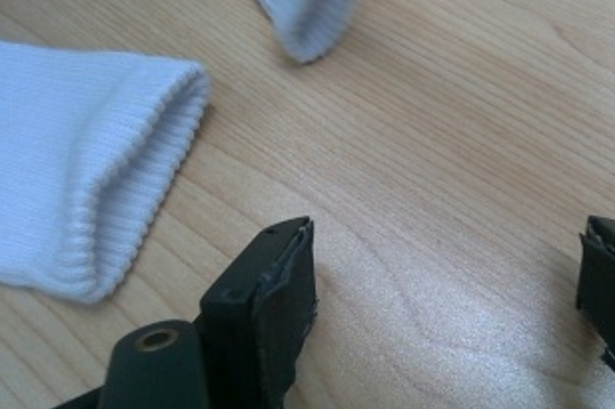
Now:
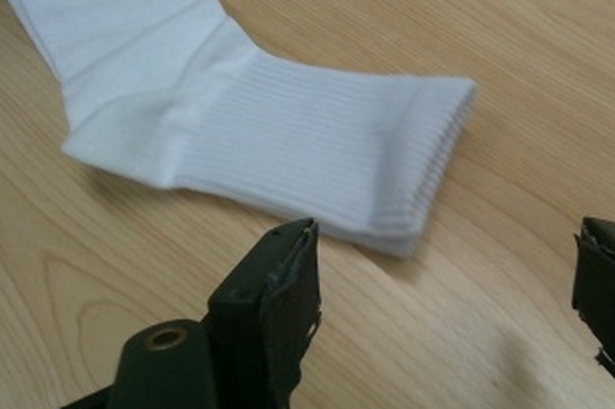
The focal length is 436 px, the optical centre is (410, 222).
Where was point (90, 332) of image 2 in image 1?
out of view
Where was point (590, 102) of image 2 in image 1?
[401, 63]
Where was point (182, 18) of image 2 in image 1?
out of view
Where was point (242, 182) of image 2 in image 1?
out of view
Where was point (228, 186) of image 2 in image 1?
out of view
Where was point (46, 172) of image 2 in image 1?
out of view
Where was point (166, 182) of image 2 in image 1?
out of view
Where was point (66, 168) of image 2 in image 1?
out of view
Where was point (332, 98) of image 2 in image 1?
[22, 80]
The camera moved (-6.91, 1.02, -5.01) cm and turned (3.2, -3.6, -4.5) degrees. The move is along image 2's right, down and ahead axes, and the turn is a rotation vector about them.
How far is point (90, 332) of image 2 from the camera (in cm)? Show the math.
In image 1: out of view, so can't triangulate
Depth by eye ≈ 14.8 cm
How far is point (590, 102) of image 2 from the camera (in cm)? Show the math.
In image 1: (401, 63)
Lens distortion: small
Without the rotation = (401, 63) rotated by (-3.2, 3.6, 4.5) degrees = (440, 91)
Parallax in x = 440 - 590 = -150 px
Pixels from centre = 440 - 410 = 30 px
Depth = (focal length · move right - pixels from centre · move ahead) / parallax = (436 · (-6.91) - 30 · (-5.01)) / (-150) = (-3012.76 - (-150.3)) / (-150) = -2862.46 / (-150) = 19.1 cm
